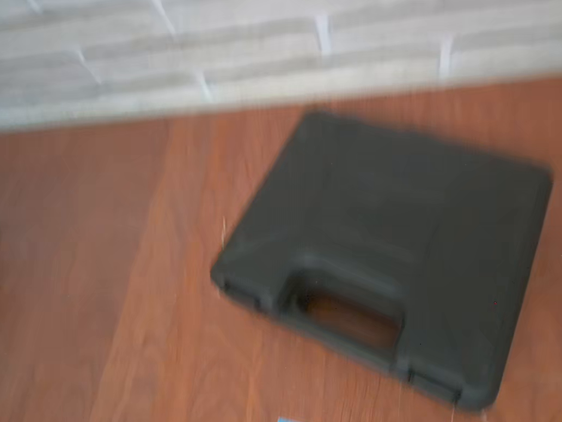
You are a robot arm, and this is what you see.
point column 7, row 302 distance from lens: 45.3cm.
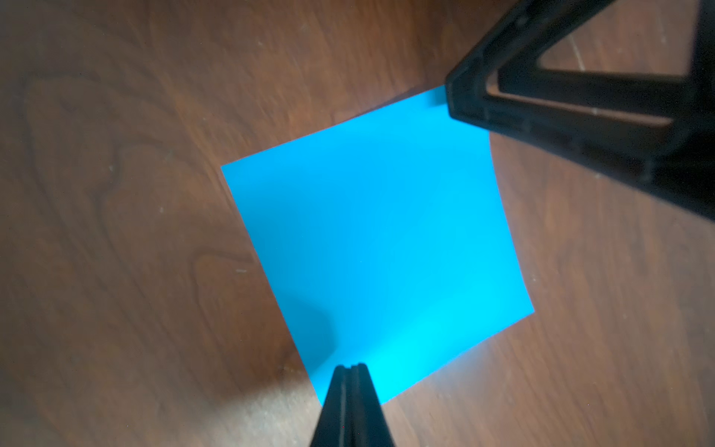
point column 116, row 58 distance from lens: 8.5cm.
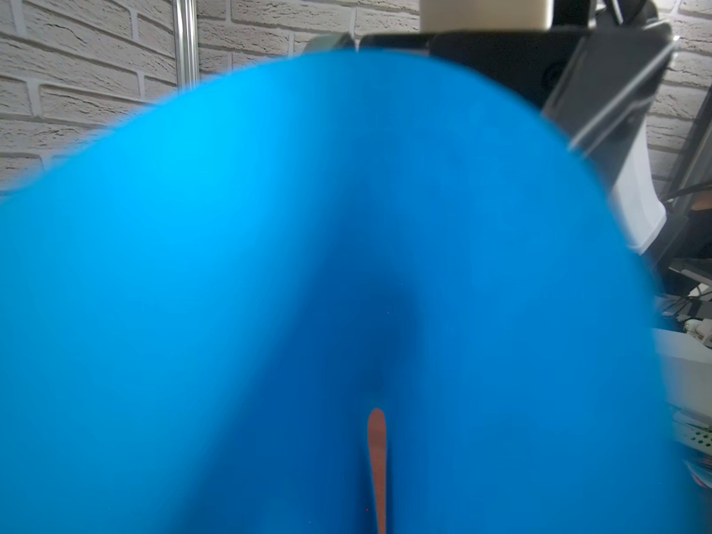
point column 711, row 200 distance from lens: 48.7cm.
